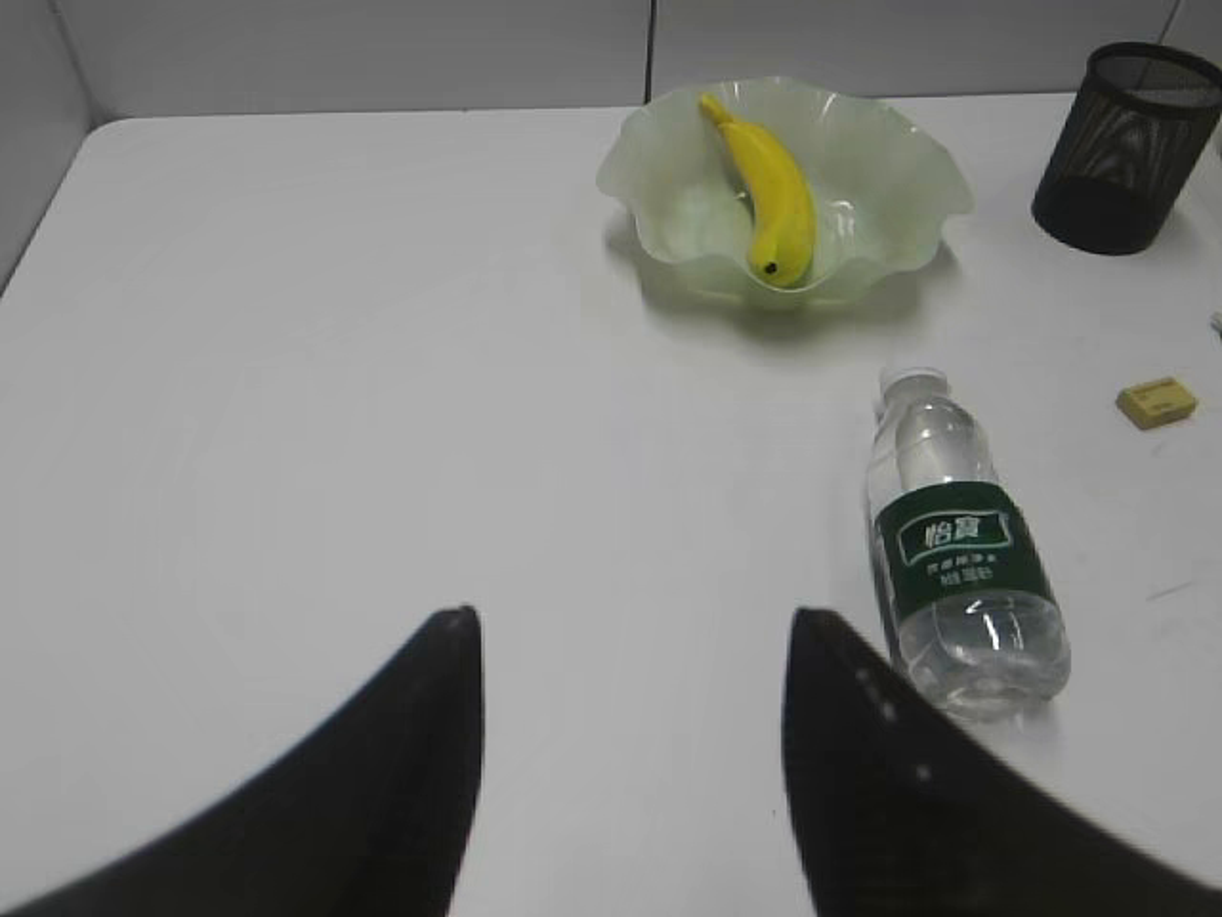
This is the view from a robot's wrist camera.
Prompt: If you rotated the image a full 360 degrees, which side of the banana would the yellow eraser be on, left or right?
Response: right

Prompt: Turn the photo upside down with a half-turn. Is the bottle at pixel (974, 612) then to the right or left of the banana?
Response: left

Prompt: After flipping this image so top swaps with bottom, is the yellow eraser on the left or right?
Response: right

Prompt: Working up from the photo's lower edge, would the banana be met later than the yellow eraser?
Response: yes

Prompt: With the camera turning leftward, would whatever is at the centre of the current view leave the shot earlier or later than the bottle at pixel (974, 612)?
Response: later

